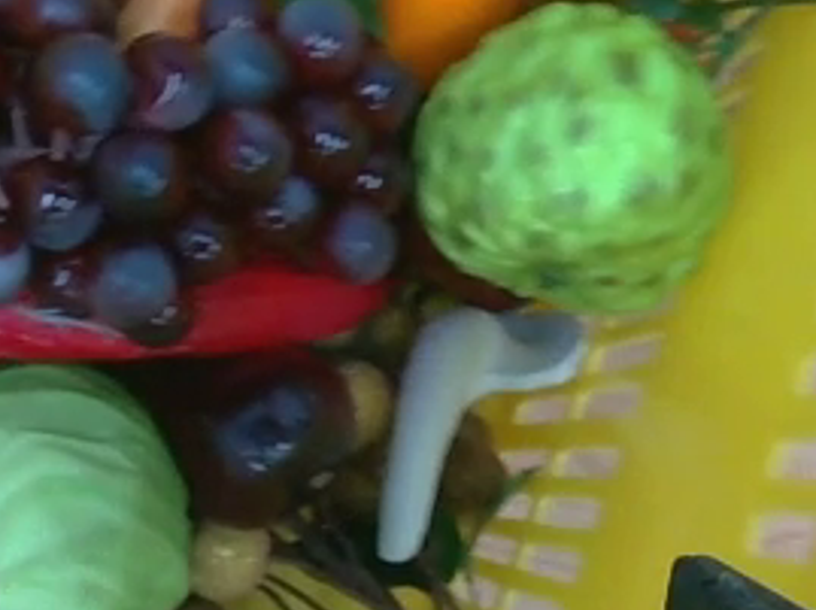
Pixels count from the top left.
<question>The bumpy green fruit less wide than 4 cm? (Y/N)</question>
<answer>N.</answer>
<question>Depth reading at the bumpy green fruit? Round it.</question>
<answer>I'd say 27 cm.</answer>
